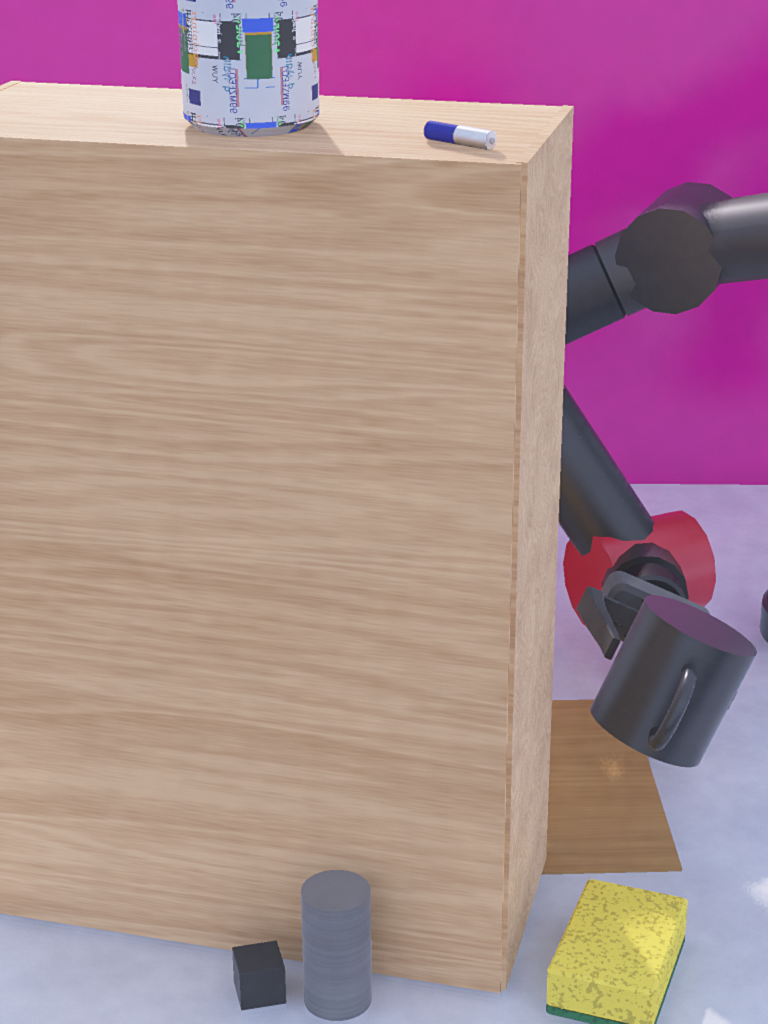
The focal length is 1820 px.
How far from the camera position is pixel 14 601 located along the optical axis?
1150mm

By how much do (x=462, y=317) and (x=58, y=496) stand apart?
0.284 metres

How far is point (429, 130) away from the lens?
1.005 meters

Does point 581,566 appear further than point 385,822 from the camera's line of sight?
Yes

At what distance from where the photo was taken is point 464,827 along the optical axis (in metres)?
1.131

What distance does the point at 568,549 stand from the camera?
153.7 centimetres

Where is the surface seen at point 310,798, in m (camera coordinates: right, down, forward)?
(-0.047, 0.182, 1.152)

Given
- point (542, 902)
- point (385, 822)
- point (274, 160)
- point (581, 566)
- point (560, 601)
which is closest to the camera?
point (274, 160)

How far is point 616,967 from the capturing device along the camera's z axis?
3.765 ft

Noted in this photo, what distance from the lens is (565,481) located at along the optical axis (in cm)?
148.3

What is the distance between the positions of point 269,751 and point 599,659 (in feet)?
1.697

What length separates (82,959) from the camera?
3.982 feet

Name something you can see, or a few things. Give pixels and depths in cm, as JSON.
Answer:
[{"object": "cylinder", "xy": [336, 944], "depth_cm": 113.1}, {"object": "block", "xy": [259, 975], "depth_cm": 115.6}]

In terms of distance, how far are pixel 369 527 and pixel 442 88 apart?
2.763 feet

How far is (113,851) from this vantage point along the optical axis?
1.210 meters

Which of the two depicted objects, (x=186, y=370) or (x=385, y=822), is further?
(x=385, y=822)

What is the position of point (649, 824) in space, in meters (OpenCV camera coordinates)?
(0.197, 0.232, 1.352)

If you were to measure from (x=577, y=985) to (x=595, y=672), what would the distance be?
1.512 feet
